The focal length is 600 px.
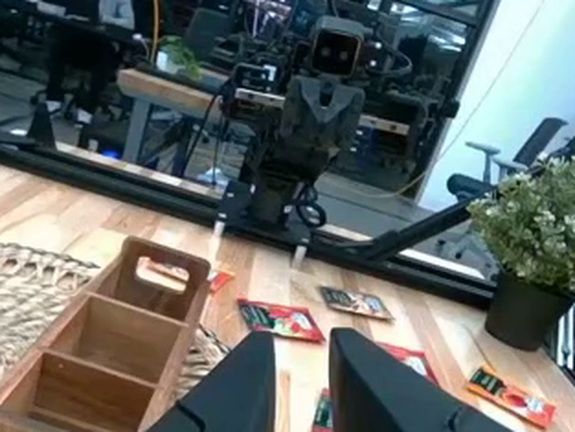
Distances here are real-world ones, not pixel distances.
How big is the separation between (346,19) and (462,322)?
0.372 metres

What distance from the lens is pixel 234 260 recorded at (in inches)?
26.71

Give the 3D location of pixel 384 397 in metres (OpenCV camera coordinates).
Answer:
(0.012, 0.023, 0.076)

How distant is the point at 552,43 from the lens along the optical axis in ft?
15.189

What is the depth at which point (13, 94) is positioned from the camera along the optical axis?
4862 millimetres

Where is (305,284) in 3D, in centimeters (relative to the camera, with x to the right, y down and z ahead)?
(2.0, 7.8, 68.1)

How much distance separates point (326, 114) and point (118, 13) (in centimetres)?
400.4

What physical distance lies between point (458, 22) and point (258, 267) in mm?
4354

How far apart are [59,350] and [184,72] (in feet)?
7.024

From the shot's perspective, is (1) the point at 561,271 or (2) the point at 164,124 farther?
(2) the point at 164,124

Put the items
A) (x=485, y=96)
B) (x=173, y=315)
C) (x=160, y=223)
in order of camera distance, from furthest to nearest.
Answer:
(x=485, y=96) → (x=160, y=223) → (x=173, y=315)

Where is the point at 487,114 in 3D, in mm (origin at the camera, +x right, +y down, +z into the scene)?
(1539, -772, 4756)

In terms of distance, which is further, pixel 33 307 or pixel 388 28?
pixel 388 28

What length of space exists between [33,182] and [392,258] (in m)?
0.475

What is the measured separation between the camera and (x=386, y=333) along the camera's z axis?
2.020 feet

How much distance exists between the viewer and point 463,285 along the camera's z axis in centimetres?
81.0

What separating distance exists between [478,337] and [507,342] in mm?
41

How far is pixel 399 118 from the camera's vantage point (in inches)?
23.43

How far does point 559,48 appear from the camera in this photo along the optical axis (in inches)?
182.80

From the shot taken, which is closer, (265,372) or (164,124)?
(265,372)

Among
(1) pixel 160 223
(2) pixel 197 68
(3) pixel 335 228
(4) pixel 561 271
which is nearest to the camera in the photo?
(4) pixel 561 271

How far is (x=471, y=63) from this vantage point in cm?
462.2

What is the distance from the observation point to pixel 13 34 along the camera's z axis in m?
4.581
